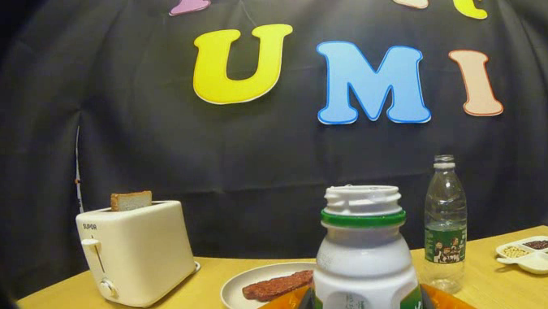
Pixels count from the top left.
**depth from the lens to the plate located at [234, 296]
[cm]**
Somewhere near 32.4 centimeters.

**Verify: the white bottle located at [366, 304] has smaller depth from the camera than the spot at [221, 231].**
Yep.

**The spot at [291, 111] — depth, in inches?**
It's 28.3 inches away.

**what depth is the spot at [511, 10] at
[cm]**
About 58.8 centimeters from the camera.

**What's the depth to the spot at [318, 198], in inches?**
About 26.5 inches from the camera.

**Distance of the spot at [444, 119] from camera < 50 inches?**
Yep.

